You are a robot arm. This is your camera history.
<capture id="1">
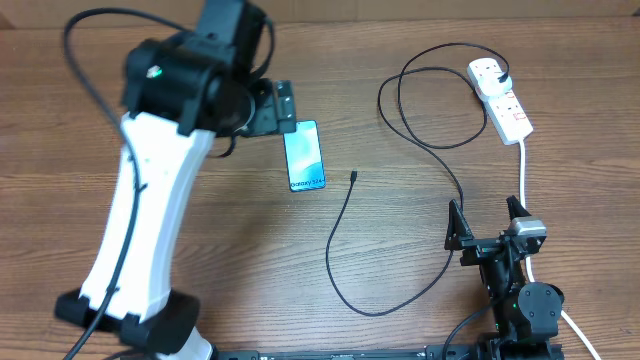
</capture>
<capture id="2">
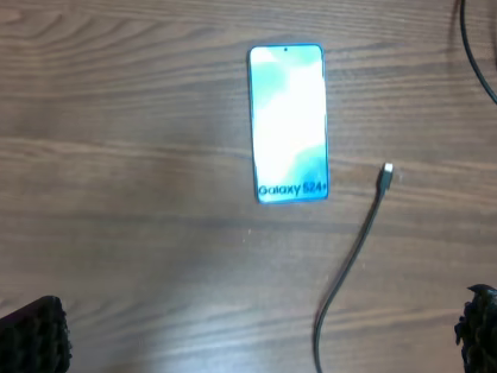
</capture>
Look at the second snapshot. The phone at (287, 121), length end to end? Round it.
Estimated 16cm.

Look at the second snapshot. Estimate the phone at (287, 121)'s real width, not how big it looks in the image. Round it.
Something like 8cm.

